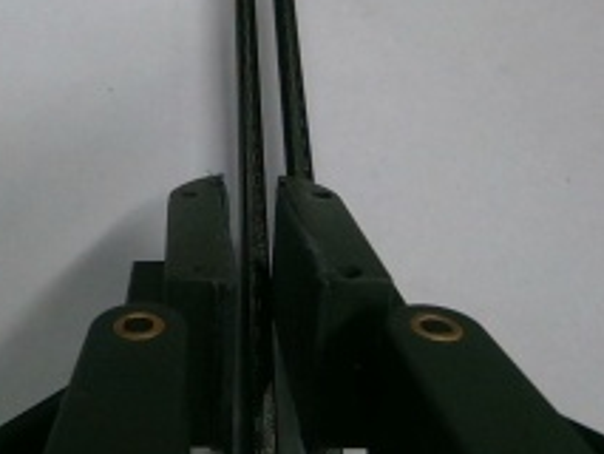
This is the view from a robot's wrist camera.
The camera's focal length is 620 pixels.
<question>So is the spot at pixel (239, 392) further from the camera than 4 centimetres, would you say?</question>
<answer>yes</answer>
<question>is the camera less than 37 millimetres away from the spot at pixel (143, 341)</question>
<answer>no</answer>
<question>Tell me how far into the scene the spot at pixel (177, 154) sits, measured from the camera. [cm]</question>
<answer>about 13 centimetres</answer>
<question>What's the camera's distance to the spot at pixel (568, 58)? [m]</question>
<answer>about 0.18 metres</answer>
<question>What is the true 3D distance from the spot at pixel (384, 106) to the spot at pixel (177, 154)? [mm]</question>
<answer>about 53 millimetres</answer>
